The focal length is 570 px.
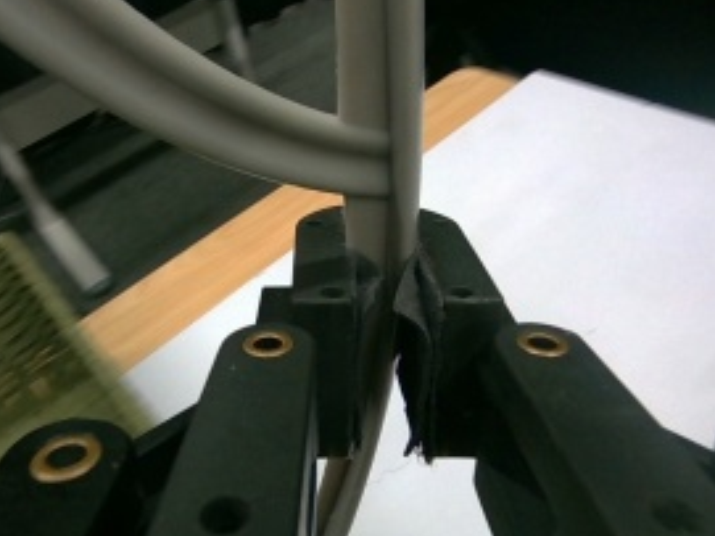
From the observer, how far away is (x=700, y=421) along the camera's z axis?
349 millimetres

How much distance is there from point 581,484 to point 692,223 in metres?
0.483

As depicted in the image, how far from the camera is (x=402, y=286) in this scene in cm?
9.7

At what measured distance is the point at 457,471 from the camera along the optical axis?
341mm

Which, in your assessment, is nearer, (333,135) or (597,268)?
(333,135)

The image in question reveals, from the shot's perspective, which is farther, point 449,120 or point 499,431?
point 449,120

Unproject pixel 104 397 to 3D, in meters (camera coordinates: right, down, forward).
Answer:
(-0.177, 0.091, 0.390)

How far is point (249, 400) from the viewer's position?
0.065m

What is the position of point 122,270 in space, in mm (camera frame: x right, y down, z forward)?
(-612, 7, 1459)

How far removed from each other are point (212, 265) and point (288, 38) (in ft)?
6.734

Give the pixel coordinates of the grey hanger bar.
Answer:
[375,120]

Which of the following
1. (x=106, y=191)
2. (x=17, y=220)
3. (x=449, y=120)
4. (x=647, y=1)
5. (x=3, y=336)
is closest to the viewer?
(x=3, y=336)

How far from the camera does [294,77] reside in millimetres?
2090

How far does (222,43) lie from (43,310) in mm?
1540

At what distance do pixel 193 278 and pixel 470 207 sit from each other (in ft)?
0.824

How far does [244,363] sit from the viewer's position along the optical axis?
0.072 m

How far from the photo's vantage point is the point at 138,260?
4.877 feet

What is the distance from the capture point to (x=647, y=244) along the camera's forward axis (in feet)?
1.498
